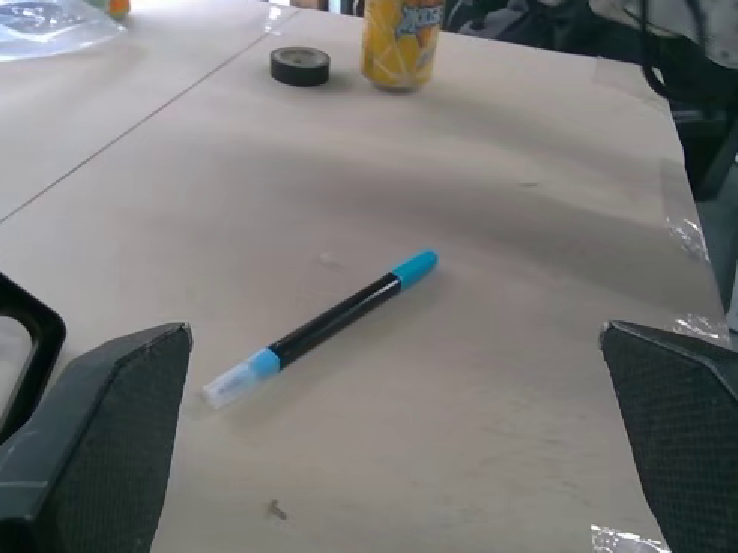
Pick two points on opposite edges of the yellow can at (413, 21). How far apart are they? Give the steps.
Physical span ≈ 6.5 cm
Edge pixels: (363, 16), (443, 24)
Span in the image = √((443 − 363)² + (24 − 16)²) = 80 px
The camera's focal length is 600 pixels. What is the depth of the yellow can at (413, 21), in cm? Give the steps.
Depth = focal length × physical span / span in the image = 600 × 6.5 / 80 = 48.8 cm
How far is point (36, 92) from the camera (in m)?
0.442
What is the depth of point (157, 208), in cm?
33.3
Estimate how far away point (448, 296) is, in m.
0.297
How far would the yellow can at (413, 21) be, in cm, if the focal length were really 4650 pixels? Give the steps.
Depth = focal length × physical span / span in the image = 4650 × 6.5 / 80 = 377.8 cm
